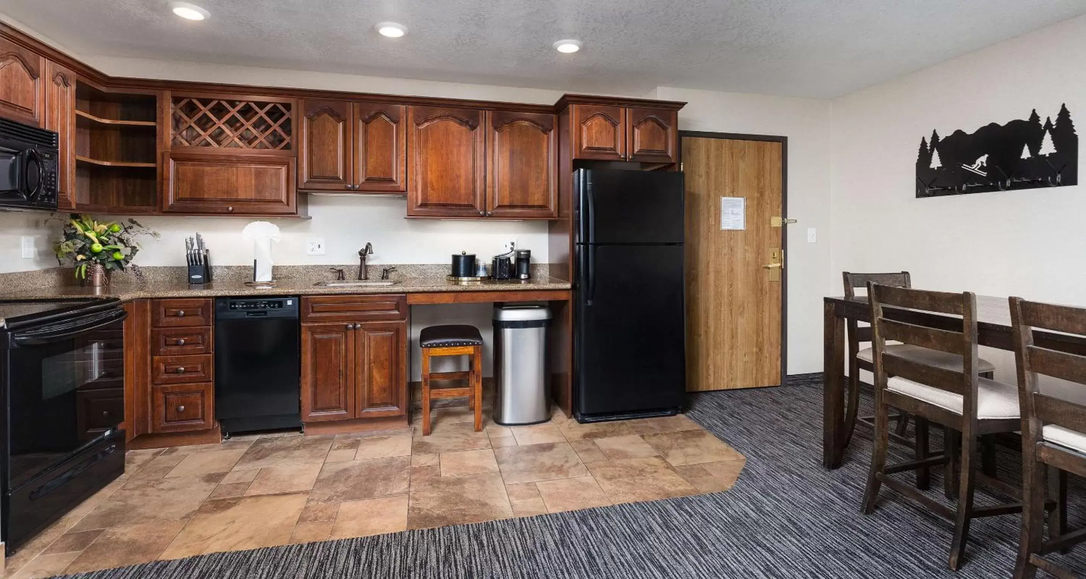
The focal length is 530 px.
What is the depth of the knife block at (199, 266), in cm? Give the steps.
Edge pixels: (199, 251), (199, 284)
Real size: about 20.5 cm
Size in the image = 284 - 251 = 33 px
Distance = focal length * real size / size in the image = 530 * 20.5 / 33 = 329.2 cm
